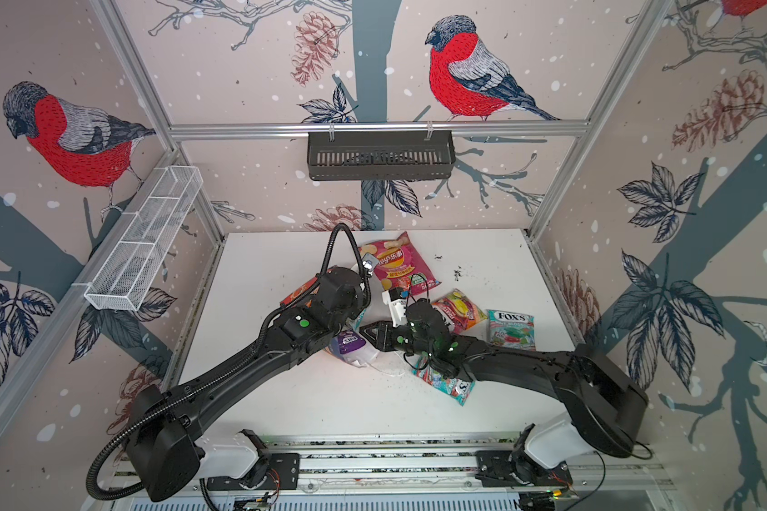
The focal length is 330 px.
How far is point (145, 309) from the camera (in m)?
0.876
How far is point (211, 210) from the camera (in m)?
1.189
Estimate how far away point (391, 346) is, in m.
0.748
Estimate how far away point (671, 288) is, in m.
0.698
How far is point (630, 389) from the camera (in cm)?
46.6
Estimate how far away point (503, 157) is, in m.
1.041
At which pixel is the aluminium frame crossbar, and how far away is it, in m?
(175, 132), 0.942 m
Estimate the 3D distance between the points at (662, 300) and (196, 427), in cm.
93.0
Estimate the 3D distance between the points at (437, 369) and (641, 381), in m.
0.547
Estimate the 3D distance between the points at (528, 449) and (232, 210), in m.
1.110
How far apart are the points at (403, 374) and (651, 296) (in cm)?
60.5
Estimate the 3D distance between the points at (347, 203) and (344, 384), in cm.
61.6
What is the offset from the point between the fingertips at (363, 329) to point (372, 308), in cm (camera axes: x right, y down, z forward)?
2.7, -4.1, 10.1
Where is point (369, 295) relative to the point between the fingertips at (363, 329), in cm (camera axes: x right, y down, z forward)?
1.2, -9.9, -13.5
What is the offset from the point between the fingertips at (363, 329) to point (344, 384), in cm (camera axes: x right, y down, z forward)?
-5.0, 15.7, 5.6
